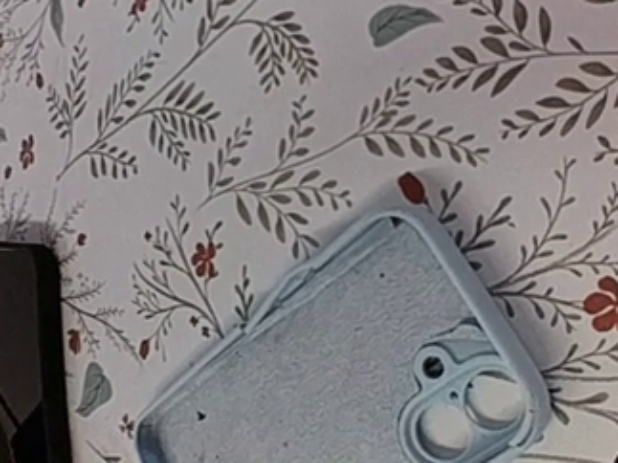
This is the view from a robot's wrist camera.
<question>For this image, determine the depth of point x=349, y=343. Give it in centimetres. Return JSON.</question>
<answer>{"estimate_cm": 19.0}</answer>
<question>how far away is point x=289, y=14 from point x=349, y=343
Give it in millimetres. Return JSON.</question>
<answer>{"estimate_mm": 106}</answer>
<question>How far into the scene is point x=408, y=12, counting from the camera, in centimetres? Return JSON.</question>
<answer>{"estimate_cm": 17.8}</answer>
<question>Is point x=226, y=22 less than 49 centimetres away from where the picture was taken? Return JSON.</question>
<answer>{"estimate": true}</answer>
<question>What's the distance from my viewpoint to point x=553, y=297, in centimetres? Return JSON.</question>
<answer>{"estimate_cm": 15.4}</answer>
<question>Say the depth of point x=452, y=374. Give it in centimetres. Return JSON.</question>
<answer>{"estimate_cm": 16.9}</answer>
